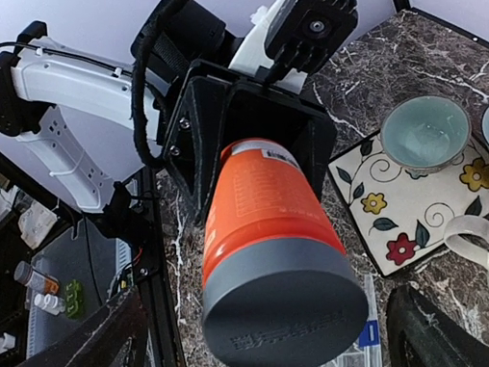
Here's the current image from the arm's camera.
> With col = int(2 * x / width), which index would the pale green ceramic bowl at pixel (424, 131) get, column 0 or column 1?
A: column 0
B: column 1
B
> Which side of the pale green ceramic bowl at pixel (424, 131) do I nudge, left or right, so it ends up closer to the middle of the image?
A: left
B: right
B
